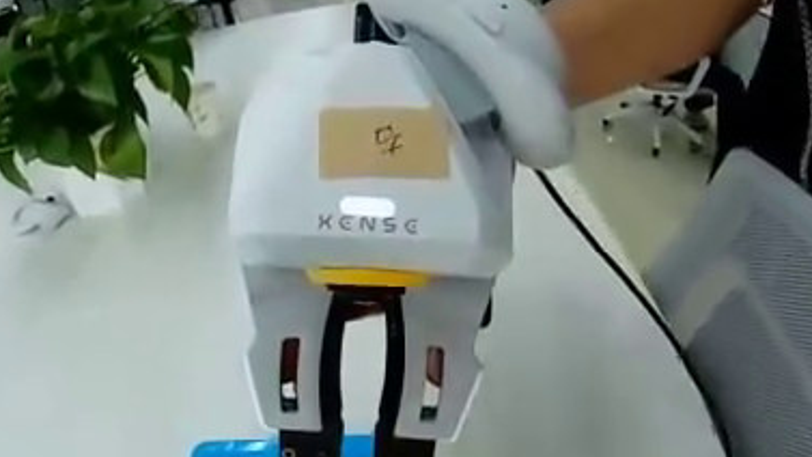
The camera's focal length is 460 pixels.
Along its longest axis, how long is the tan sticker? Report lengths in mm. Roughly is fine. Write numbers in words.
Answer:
Twenty-five millimetres
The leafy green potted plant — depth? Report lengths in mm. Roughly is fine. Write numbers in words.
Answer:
Three hundred ninety millimetres
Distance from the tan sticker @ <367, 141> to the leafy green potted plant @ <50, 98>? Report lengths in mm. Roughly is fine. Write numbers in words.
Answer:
Four hundred eighty-three millimetres
